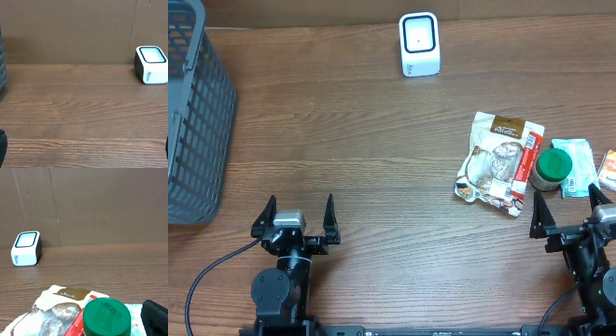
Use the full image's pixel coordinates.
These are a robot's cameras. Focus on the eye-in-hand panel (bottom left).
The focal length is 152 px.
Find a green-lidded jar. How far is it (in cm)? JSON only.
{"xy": [107, 317], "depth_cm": 20.3}
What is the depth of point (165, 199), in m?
0.52
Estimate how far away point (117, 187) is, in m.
0.53
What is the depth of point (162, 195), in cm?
51.4
